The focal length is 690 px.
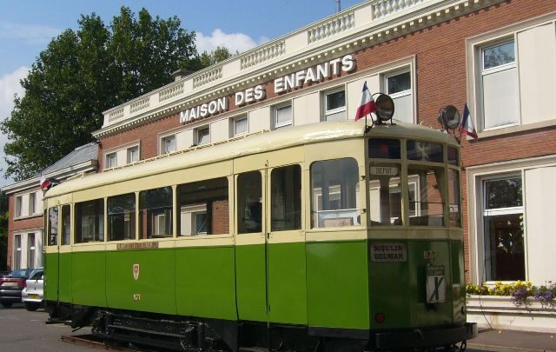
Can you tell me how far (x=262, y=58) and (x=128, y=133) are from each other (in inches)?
377

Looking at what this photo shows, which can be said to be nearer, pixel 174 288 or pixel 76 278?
pixel 174 288

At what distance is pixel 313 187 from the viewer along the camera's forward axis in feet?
27.1

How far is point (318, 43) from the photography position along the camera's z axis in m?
19.4

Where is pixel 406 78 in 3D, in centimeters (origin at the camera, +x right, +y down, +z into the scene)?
(318, -242, 1720)

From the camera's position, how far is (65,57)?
4625 cm

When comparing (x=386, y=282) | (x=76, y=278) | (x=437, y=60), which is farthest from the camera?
(x=437, y=60)

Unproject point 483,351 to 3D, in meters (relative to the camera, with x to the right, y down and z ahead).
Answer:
(3.41, 2.91, 11.49)

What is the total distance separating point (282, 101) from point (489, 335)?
9.98m

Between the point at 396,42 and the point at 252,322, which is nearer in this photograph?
the point at 252,322

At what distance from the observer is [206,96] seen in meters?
23.9

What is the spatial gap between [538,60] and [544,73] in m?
0.31

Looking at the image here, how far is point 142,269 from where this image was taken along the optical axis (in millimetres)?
11016

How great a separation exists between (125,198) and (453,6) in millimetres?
8732

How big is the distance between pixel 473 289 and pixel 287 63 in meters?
8.89

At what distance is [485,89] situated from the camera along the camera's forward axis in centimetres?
1523

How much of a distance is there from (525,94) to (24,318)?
14.7 metres

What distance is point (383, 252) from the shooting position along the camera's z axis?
25.8ft

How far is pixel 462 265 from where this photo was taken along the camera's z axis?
8.77 meters

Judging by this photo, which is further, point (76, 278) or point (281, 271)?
point (76, 278)

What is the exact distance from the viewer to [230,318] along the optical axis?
913 centimetres

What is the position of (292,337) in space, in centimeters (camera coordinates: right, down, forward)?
(17, 196, 841)

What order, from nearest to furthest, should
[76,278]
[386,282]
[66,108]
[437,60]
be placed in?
[386,282]
[76,278]
[437,60]
[66,108]
